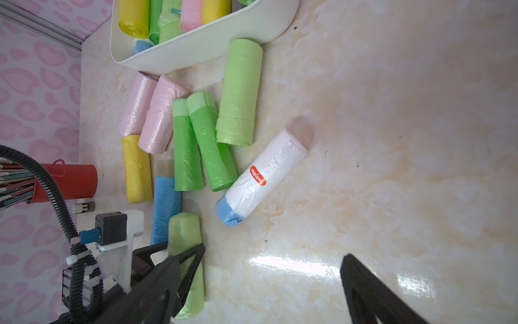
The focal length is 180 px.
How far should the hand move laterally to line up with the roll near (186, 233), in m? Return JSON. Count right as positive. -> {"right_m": -0.113}
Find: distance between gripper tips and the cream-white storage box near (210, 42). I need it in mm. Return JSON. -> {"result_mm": 284}
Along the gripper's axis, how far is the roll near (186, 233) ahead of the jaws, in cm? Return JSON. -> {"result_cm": 14.8}
